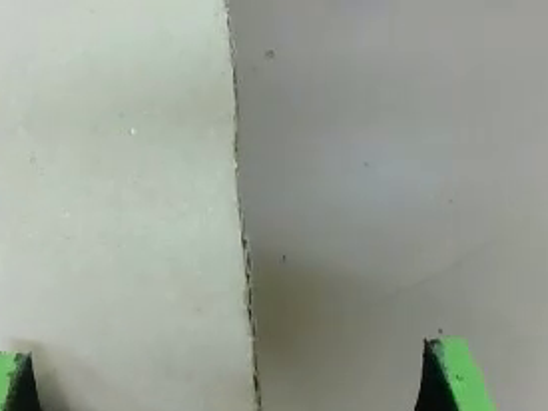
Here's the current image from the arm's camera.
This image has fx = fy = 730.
| the spot at (120, 136) camera depth (millimeters) | 126 |
| far object the spot at (447, 60) vs the spot at (122, 204) | spot at (447, 60) |
| the spot at (86, 94) vs the spot at (383, 164) farther | spot at (383, 164) |
| the spot at (305, 40) depth from viewpoint (millimeters) | 277 |
